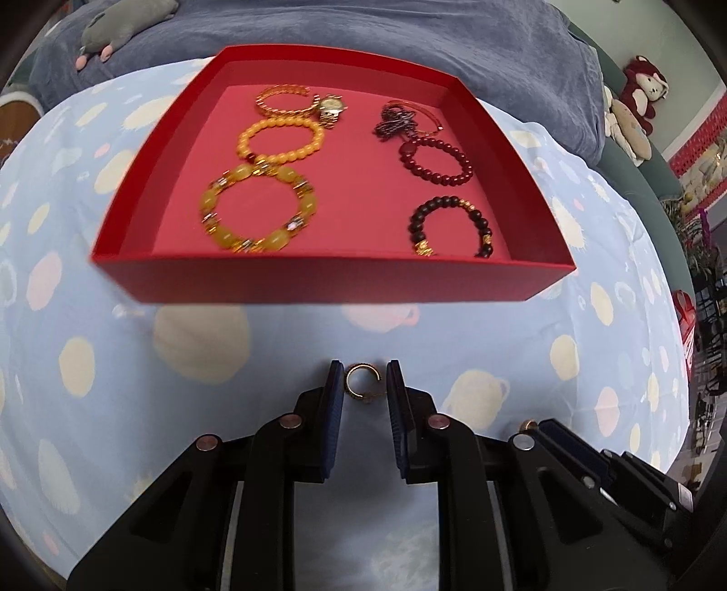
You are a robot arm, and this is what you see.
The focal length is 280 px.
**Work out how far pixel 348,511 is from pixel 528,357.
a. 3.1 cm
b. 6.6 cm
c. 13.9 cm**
c

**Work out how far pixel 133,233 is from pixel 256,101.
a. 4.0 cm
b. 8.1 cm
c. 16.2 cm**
c

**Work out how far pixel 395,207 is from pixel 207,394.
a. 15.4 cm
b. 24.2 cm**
a

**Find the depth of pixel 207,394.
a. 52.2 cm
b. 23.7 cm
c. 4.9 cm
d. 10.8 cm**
d

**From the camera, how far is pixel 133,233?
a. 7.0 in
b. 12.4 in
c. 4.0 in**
c

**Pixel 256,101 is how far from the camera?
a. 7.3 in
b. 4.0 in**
a

